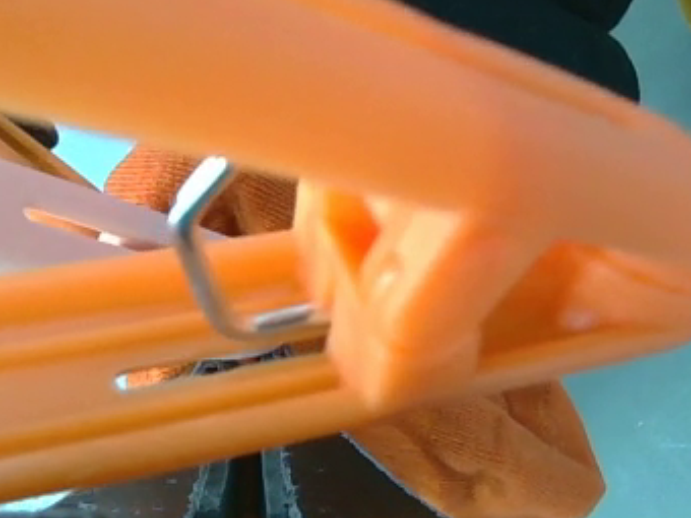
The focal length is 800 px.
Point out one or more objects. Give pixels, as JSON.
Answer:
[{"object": "large orange clip", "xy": [234, 285]}]

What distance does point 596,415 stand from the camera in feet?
1.363

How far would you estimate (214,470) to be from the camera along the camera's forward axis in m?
0.087

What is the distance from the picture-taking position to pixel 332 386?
0.084 meters

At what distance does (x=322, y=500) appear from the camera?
0.258 feet

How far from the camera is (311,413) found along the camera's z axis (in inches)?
3.25

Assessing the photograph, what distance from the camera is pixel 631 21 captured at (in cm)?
46.2

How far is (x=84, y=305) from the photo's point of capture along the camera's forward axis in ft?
0.277

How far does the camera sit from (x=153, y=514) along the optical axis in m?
0.072
